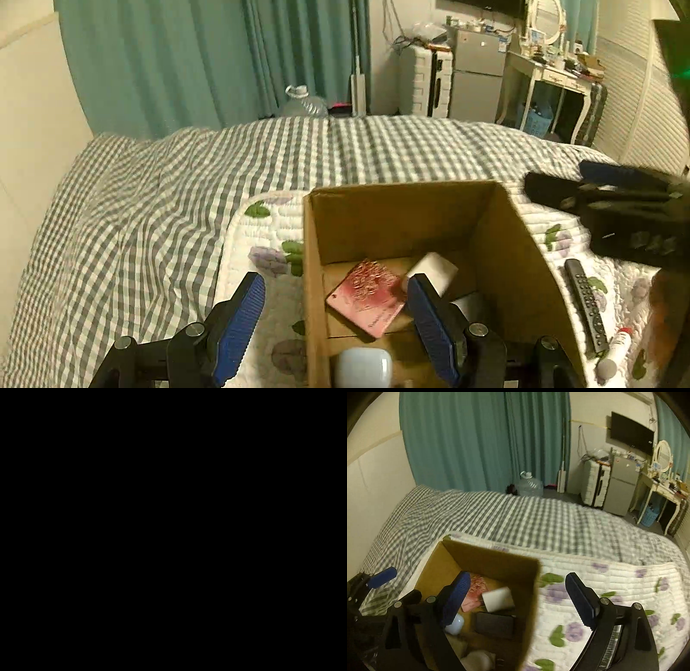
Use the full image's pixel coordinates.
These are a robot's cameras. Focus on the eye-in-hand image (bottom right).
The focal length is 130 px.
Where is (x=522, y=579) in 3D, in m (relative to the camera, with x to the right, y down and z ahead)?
(0.008, 0.079, 0.231)

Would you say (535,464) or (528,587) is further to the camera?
(535,464)

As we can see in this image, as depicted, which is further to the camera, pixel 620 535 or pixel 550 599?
pixel 620 535

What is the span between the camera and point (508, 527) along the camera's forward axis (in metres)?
0.347

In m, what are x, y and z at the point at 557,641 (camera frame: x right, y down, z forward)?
(0.071, 0.192, 0.176)

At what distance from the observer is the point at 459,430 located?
804 millimetres

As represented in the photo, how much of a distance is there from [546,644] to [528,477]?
1438mm

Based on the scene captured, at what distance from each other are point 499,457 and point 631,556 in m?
1.800

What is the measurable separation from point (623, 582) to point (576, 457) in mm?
1862

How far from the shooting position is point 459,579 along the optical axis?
0.093 m

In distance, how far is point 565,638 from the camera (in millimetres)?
179

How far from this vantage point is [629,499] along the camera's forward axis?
1.229 meters

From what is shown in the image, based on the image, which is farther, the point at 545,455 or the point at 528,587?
the point at 545,455

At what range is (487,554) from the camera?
20.3cm

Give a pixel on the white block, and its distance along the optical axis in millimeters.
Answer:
(498, 599), 218 millimeters

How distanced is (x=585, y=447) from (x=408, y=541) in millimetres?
2033

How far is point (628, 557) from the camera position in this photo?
244 millimetres

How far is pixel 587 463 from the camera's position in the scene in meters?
1.278
